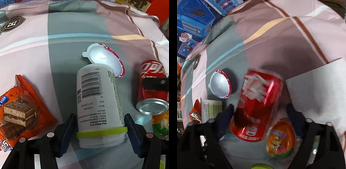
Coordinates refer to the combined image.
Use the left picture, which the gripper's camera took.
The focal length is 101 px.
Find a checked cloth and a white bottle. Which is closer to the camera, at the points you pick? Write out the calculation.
Checked cloth: at (36, 50), depth ≈ 14.3 cm
White bottle: at (97, 96), depth ≈ 9.4 cm
Depths: 9.4 < 14.3
Answer: white bottle
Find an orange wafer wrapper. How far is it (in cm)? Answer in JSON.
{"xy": [14, 108], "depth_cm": 7.3}
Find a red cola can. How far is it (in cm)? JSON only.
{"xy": [151, 70], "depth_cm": 15.9}
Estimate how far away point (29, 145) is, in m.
0.06
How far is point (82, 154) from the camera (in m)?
0.11
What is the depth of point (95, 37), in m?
0.21
